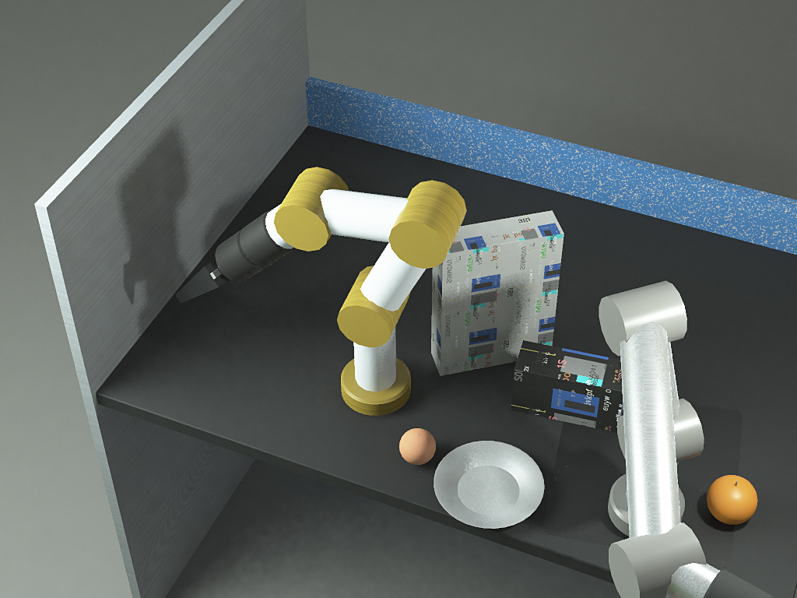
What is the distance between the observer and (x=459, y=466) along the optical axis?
2.112m

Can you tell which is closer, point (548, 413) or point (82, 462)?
point (548, 413)

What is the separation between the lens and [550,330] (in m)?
2.251

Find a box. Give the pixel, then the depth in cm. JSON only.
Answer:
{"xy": [496, 292], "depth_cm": 215.6}

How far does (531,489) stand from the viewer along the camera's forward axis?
2.075 metres

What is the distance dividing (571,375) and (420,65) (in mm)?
2132

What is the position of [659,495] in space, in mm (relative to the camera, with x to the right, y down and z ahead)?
(326, 246, 1704)

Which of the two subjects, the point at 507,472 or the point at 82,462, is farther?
the point at 82,462

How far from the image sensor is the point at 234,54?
2.365 meters

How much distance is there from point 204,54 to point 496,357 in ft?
2.287

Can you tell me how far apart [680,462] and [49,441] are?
1526 mm

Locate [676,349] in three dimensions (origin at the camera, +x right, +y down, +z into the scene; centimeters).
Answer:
(47.0, 8.5, 230.2)

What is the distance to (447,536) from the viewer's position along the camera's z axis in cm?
285.0

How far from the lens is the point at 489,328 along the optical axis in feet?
7.250

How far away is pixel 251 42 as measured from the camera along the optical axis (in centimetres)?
241.4

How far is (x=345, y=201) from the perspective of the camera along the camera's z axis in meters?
1.985

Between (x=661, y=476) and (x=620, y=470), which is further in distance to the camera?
(x=620, y=470)

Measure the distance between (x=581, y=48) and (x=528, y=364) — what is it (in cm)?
220.3

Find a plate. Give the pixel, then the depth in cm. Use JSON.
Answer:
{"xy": [489, 484], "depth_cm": 209.3}
